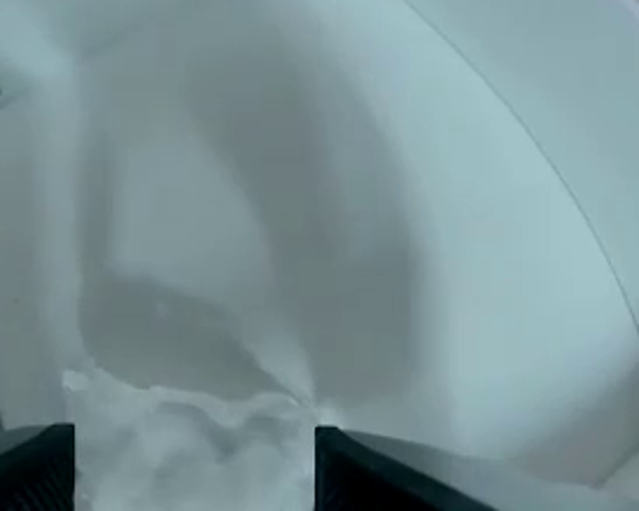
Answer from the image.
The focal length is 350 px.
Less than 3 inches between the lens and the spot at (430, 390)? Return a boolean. false
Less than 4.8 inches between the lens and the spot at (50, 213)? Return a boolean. false
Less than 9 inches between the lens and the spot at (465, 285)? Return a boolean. true
